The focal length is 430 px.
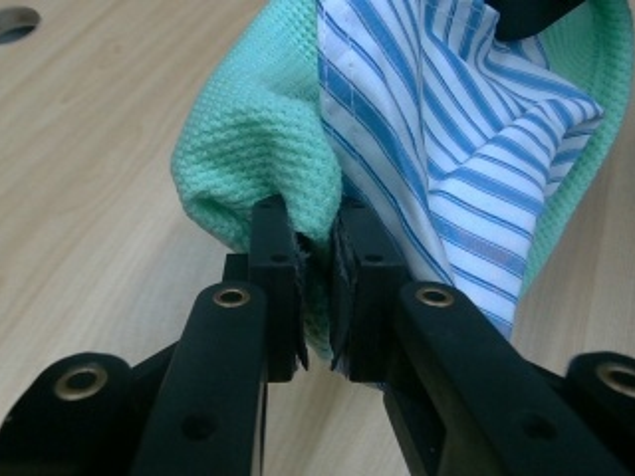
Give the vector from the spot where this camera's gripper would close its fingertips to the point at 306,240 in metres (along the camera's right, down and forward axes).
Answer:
(-0.002, -0.001, -0.017)

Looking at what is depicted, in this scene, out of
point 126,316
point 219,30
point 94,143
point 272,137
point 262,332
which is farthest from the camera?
point 219,30

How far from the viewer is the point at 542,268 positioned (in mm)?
233

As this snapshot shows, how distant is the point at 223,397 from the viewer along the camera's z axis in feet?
0.178

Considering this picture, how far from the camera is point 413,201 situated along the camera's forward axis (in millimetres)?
99

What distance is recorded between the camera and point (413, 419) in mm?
71

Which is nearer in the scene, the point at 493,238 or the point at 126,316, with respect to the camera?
the point at 493,238

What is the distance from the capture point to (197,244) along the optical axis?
0.228 meters

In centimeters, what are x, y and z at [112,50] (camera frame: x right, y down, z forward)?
(-15.3, -14.0, 30.6)

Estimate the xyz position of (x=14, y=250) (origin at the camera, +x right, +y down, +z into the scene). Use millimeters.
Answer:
(-165, 7, 220)

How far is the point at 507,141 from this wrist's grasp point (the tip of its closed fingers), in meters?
0.058

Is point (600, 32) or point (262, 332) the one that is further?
point (600, 32)

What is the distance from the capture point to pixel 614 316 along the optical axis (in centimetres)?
22.2

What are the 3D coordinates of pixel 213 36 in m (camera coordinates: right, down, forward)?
(-0.079, -0.152, 0.318)

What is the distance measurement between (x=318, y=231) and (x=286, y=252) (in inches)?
0.61

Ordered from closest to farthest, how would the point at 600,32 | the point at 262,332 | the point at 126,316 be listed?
the point at 262,332 → the point at 600,32 → the point at 126,316

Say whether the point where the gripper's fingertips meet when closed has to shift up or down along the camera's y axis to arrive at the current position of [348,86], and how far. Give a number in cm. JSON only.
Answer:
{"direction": "up", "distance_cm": 3.4}

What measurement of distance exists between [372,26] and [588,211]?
21.4cm

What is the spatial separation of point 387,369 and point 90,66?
0.315 meters

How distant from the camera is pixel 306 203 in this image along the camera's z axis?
93 mm

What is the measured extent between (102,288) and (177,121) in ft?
0.394

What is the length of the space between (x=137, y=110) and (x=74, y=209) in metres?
0.083

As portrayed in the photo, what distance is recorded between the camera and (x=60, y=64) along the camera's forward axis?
0.973 ft

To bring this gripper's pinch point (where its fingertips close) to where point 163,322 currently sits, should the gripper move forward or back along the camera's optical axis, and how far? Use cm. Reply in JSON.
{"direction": "forward", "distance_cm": 9.4}

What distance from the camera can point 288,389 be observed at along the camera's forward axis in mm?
194

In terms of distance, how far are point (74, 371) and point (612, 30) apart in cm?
20.7

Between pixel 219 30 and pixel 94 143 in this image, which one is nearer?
pixel 94 143
